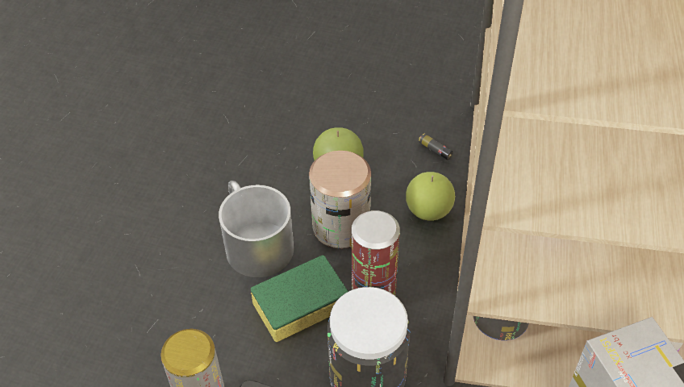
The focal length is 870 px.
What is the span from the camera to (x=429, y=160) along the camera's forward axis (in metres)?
1.20

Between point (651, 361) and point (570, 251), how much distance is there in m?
0.18

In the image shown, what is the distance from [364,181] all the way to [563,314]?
287 mm

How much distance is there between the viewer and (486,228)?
0.77 metres

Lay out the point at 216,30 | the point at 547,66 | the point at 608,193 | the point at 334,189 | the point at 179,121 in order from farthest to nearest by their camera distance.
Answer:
the point at 216,30
the point at 179,121
the point at 334,189
the point at 608,193
the point at 547,66

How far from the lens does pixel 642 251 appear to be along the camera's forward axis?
91.8cm

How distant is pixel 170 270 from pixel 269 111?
0.981ft

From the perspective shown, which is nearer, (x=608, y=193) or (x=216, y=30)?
(x=608, y=193)

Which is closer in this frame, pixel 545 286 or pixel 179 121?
pixel 545 286

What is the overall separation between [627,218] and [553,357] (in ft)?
0.93

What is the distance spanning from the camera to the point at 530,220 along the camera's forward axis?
76.8 centimetres

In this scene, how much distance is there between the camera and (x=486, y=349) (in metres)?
1.00

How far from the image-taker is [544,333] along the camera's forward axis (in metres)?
1.02

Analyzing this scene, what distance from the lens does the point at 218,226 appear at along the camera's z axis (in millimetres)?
1133

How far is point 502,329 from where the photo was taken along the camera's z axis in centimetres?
98.9

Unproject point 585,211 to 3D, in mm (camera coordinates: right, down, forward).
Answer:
(216, 16, 774)

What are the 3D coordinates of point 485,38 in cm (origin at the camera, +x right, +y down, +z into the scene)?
(18.8, -20.2, 114.1)
